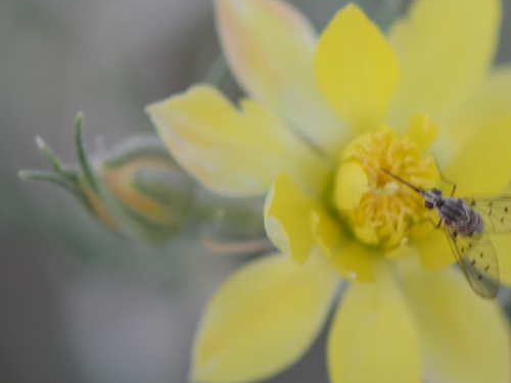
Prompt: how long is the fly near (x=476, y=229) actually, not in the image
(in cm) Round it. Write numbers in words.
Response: One centimetre.

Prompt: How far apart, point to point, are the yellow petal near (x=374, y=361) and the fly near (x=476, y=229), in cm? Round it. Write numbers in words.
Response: One centimetre.

